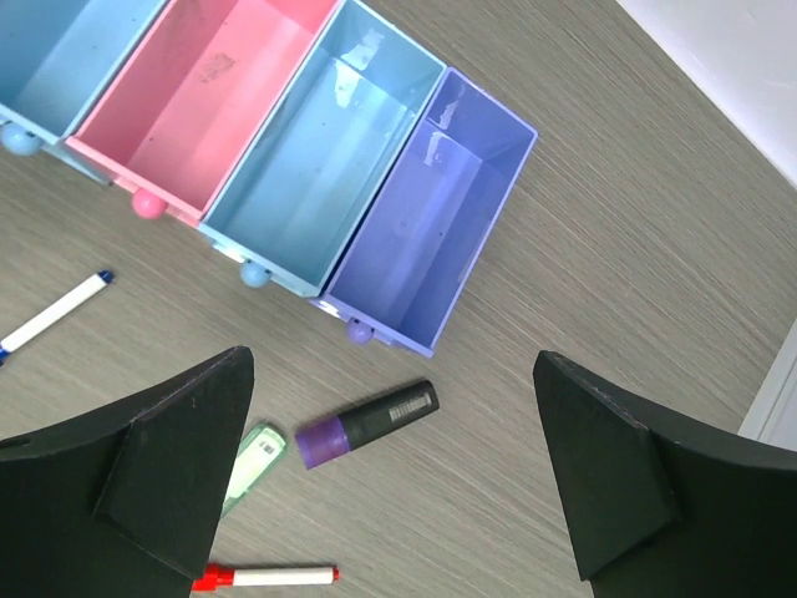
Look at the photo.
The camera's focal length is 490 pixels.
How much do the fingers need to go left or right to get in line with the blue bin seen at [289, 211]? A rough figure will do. 8 cm left
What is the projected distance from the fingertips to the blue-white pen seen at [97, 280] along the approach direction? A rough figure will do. approx. 12 cm
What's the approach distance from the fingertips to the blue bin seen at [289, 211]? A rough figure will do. approx. 19 cm
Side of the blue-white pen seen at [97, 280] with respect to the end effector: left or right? left
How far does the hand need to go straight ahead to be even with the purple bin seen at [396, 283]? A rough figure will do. approx. 16 cm
